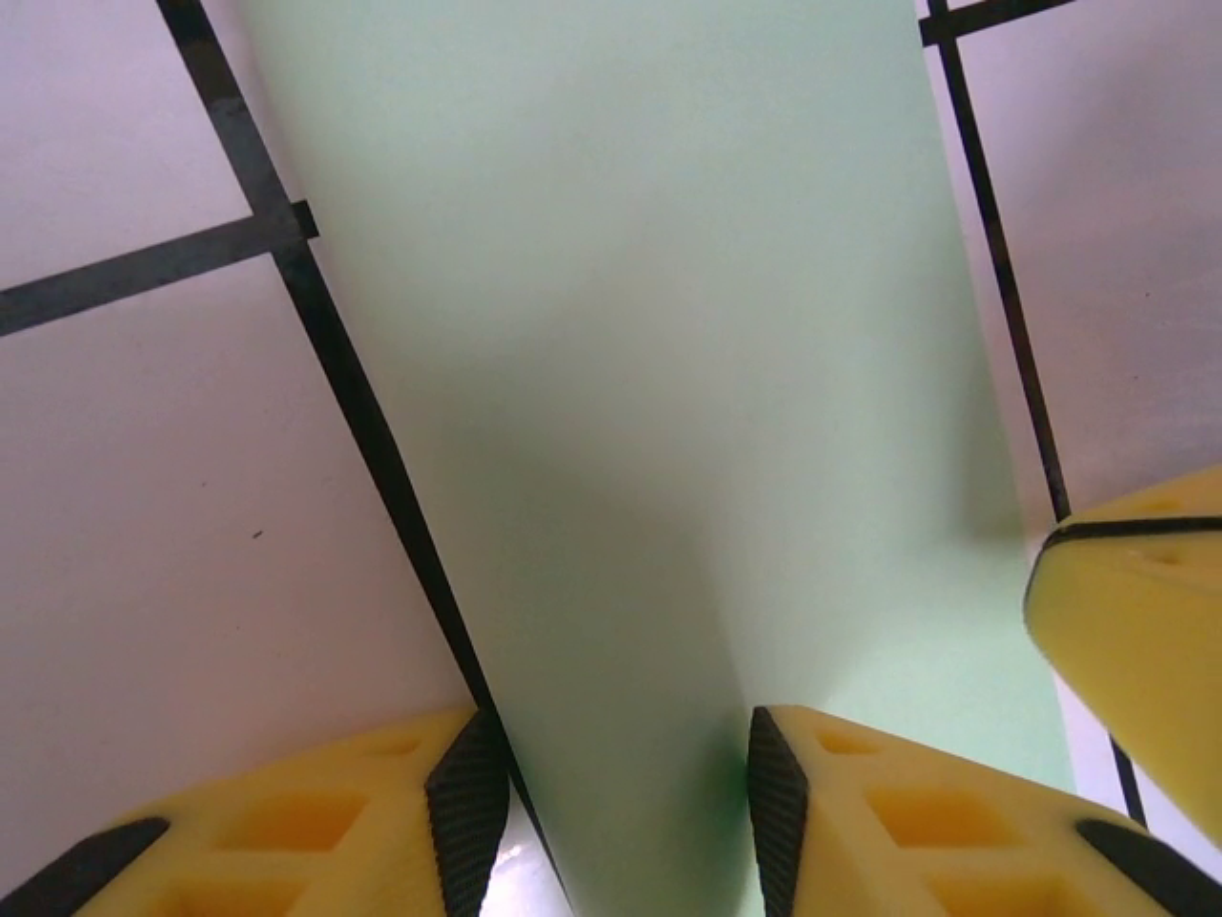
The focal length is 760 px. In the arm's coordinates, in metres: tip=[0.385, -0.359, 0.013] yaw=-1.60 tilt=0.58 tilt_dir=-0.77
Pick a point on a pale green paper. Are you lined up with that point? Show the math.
Pale green paper: pixel (646, 266)
Where the gripper would land: (610, 730)
Gap right in the image ≈ 0.005 m
Gap up in the image ≈ 0.058 m
Image right, in the arm's axes = (cos(yaw), sin(yaw)) = (cos(-1.60), sin(-1.60)) = (-0.029, -1.000)
Image up, in the arm's axes = (-sin(yaw), cos(yaw)) = (1.000, -0.029)
Move = gap right × image right + gap up × image up = 0.005 × (-0.029, -1.000) + 0.058 × (1.000, -0.029) = (0.058, -0.007) m
New position = tip + move = (0.385, -0.359) + (0.058, -0.007) = (0.443, -0.366) m
Length of the move = √(0.058² + (-0.007)²) = 0.058 m
Lined up (within 0.02 m)? 0.058 ≥ 0.02, so no
